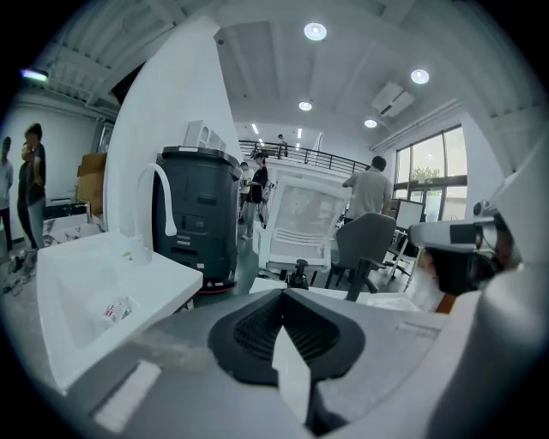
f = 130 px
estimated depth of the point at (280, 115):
481cm
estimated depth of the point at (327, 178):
538cm
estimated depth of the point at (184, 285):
31cm
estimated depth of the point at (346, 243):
76cm
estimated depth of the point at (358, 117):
419cm
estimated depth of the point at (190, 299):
33cm
